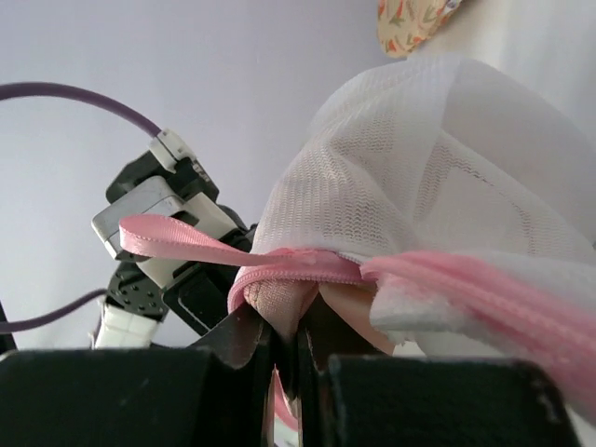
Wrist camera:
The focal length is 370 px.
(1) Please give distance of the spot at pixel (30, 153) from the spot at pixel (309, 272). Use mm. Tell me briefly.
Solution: It's about 784 mm.
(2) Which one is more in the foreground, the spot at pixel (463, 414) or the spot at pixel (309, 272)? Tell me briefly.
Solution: The spot at pixel (463, 414) is nearer the lens.
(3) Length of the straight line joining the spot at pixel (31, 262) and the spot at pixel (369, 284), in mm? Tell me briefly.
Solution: About 901 mm.
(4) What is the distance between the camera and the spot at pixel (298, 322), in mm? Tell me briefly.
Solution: Its depth is about 90 mm.
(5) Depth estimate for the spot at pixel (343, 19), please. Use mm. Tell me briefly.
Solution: The spot at pixel (343, 19) sits about 604 mm away.
